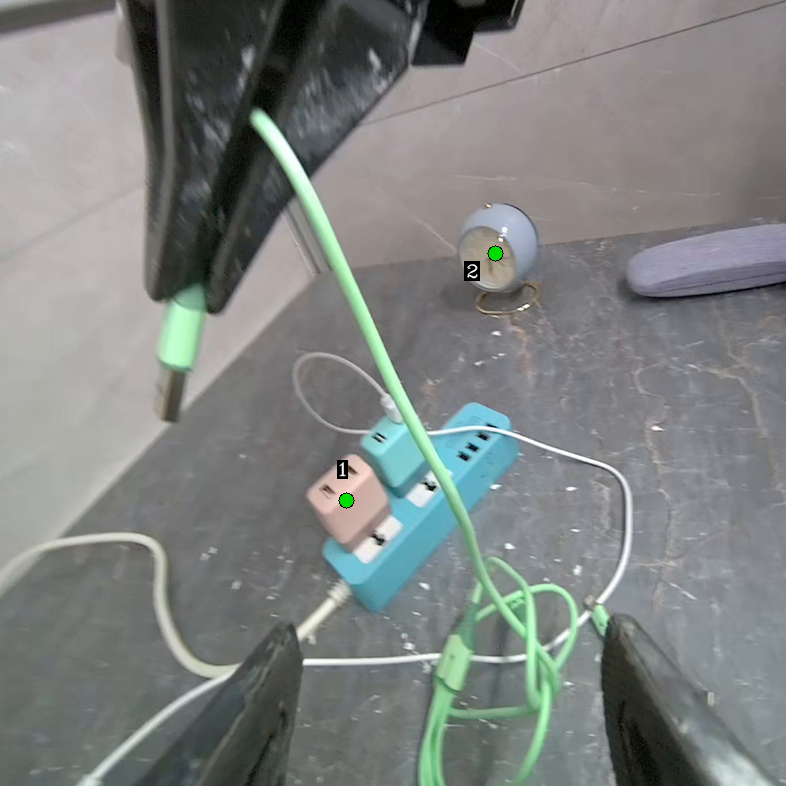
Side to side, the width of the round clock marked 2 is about 9 centimeters.
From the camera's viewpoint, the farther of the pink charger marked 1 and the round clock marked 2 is the round clock.
